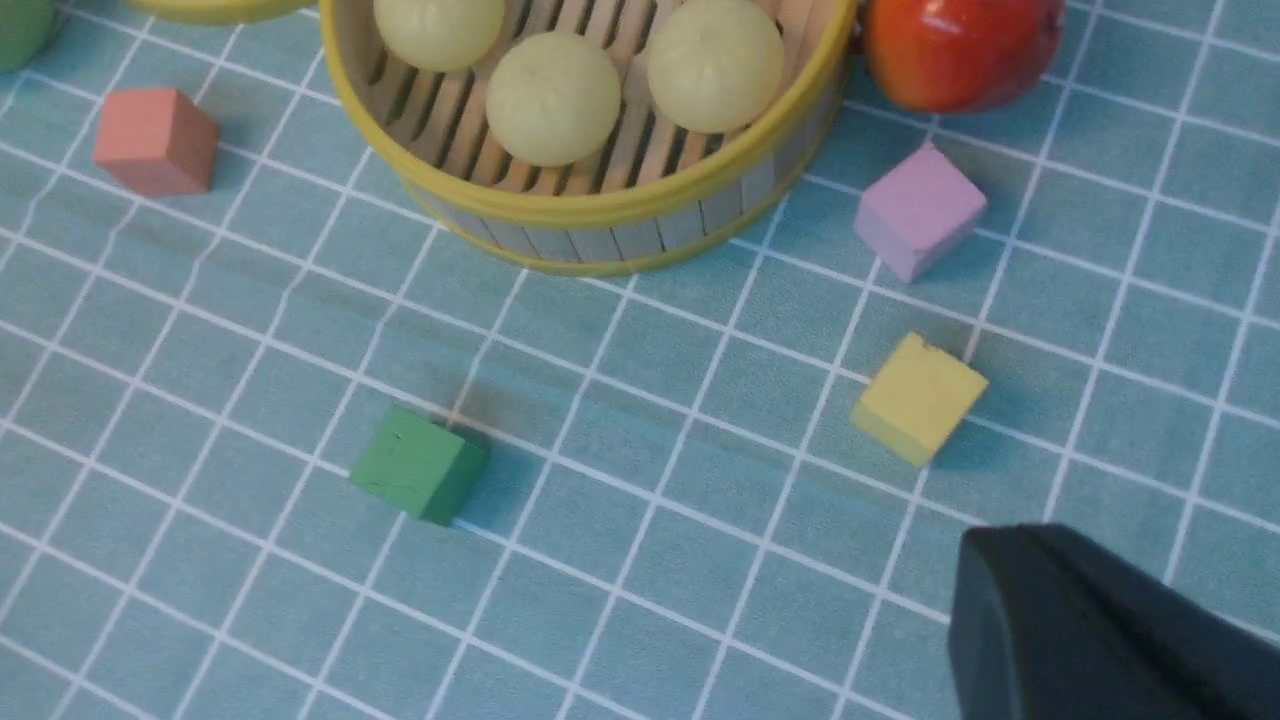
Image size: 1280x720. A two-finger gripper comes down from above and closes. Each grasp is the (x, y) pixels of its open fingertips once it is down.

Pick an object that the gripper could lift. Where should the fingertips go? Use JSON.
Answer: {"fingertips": [[411, 387], [451, 557]]}

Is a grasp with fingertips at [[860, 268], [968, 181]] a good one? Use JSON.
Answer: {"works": true}

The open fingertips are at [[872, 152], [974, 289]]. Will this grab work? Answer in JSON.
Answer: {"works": true}

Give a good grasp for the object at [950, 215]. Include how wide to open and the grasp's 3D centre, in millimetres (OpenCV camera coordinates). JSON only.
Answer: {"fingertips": [[816, 247], [1013, 202]], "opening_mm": 82, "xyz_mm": [107, -64, 381]}

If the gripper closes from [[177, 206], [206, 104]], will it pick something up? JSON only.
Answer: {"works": true}

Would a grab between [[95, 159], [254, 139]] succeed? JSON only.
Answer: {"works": true}

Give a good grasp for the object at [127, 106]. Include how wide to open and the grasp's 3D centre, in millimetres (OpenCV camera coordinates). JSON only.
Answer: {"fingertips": [[161, 79], [173, 233]], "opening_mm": 83, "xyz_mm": [-235, -106, 435]}

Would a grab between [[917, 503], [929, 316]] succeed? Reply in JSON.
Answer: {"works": true}

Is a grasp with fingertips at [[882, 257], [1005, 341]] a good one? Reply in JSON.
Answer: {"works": false, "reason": "misses"}

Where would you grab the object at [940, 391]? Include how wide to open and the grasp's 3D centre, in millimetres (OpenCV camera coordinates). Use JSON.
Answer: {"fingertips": [[851, 366], [972, 448]], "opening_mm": 56, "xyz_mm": [100, 12, 363]}

